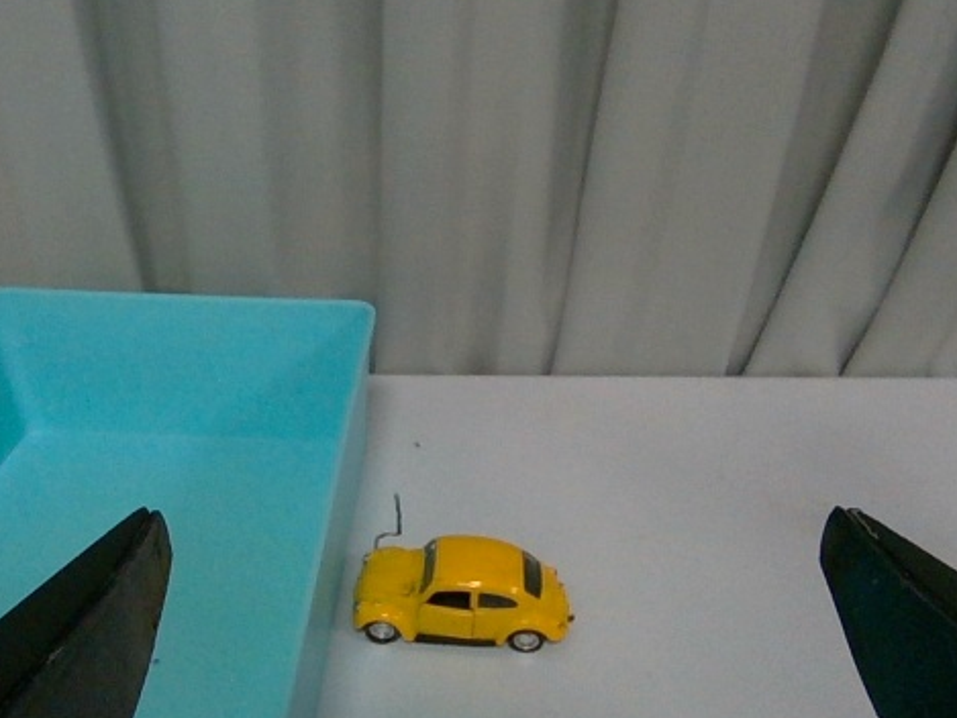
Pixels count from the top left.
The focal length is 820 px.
The along-axis distance from the fingertips to the yellow beetle toy at <466, 592> works out to 0.192 m.
Seen from the hand camera, aiming at the yellow beetle toy at <466, 592> calls for a shift down.
